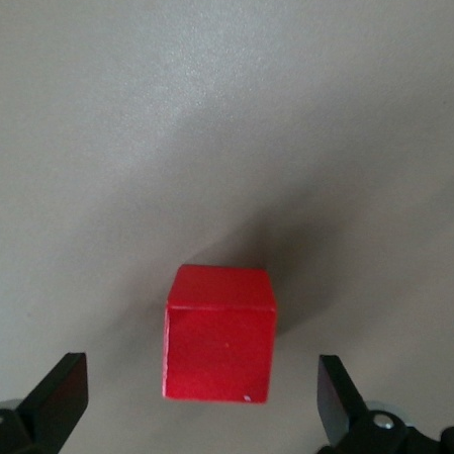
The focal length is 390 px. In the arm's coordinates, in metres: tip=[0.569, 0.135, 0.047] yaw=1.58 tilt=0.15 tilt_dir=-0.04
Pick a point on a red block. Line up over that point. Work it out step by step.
Red block: at (221, 309)
Going straight down, the gripper lands at: (204, 362)
Error right in the picture ~ 0.008 m
Error up in the picture ~ 0.024 m
Picture right, in the arm's axes = (cos(yaw), sin(yaw)) = (cos(1.58), sin(1.58)) = (-0.009, 1.000)
Picture up, in the arm's axes = (-sin(yaw), cos(yaw)) = (-1.000, -0.009)
Move = error right * picture right + error up * picture up = 0.008 * (-0.009, 1.000) + 0.024 * (-1.000, -0.009) = (-0.024, 0.008) m
Goal = tip + move = (0.569, 0.135) + (-0.024, 0.008) = (0.545, 0.143) m
Length of the move = sqrt((-0.024)**2 + 0.008**2) = 0.025 m
Already lined up (within 0.02 m)? 0.025 >= 0.02, so no
